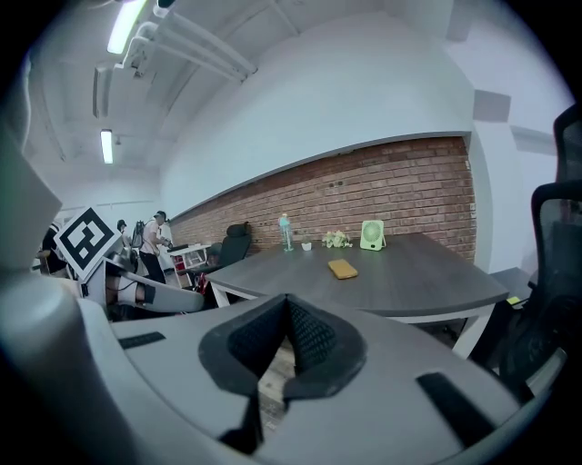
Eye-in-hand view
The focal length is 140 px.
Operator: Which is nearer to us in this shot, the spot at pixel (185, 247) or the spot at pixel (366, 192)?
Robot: The spot at pixel (366, 192).
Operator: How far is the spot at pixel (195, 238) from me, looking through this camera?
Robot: 92.6 in.
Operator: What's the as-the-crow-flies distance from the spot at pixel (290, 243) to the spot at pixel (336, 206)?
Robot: 18.5 in.
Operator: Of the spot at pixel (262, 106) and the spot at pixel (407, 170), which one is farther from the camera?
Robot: The spot at pixel (262, 106).
